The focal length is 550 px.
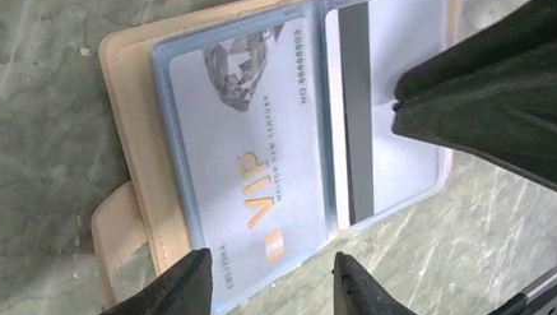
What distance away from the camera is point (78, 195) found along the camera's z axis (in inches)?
6.09

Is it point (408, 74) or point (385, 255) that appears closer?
point (408, 74)

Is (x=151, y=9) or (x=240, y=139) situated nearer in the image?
(x=151, y=9)

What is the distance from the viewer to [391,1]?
0.198m

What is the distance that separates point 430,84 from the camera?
18.8 centimetres

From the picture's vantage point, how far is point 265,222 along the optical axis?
0.633 feet

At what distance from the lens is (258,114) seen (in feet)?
0.583

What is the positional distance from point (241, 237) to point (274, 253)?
0.78 inches

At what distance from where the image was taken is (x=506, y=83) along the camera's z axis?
0.158m

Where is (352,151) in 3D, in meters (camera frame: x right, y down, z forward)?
(0.028, -0.002, 0.205)

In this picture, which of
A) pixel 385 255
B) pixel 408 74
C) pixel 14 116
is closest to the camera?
pixel 14 116

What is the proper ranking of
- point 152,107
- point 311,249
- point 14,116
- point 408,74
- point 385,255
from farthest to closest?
point 385,255, point 311,249, point 408,74, point 152,107, point 14,116

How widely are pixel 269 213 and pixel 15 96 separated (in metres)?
0.090

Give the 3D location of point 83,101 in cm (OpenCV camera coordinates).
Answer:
(-5.1, -1.5, 14.8)

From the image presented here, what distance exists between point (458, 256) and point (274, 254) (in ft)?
0.546

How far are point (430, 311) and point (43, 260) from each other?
241 millimetres

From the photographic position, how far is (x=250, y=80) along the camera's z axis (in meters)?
0.172

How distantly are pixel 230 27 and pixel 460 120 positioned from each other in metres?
0.077

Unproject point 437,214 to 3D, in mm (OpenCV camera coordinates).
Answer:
(86, 31, 294)

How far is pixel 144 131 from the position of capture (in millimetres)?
162

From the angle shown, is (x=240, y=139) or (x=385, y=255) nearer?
(x=240, y=139)

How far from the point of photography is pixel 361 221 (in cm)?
22.1

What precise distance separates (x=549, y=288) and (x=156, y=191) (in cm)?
41.7
